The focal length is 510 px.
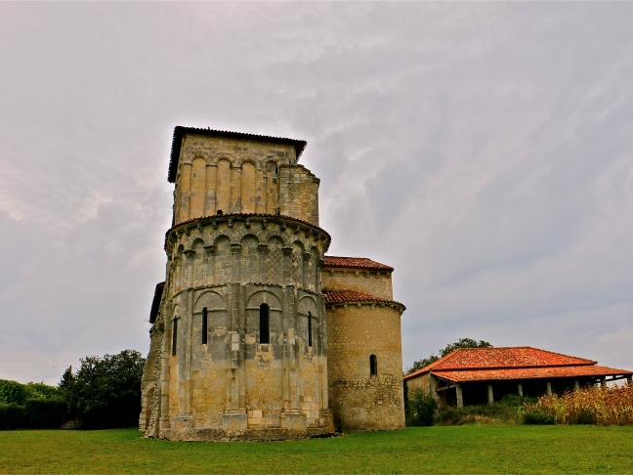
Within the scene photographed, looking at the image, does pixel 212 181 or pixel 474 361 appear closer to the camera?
pixel 212 181

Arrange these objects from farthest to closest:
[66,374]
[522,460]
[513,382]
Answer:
[66,374]
[513,382]
[522,460]

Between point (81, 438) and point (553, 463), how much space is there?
20.7 meters

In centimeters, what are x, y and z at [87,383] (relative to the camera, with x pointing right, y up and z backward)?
(-1724, -1099, -3864)

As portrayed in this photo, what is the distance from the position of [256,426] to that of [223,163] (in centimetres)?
1398

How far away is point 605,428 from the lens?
20310 mm

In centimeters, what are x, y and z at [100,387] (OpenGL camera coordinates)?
(-1592, -1103, -3775)

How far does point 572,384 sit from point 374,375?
19590 mm

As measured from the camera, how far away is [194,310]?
20.5 m

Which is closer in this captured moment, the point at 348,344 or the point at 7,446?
the point at 7,446

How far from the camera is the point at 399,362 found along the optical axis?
2521 centimetres

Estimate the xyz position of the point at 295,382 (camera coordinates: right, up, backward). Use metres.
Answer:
(-0.81, -5.59, -19.66)

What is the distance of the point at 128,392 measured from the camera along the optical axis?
38313 millimetres

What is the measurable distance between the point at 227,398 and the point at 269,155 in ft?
45.2

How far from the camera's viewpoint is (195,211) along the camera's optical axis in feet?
85.6

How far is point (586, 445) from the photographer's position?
15098mm

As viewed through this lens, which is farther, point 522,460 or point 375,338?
point 375,338

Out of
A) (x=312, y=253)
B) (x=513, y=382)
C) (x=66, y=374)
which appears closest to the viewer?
(x=312, y=253)

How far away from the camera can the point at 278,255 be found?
825 inches

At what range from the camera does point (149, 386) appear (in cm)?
2786

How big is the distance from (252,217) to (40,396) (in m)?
35.4

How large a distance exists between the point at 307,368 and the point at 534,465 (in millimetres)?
10247

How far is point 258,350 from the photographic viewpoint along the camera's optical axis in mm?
19583
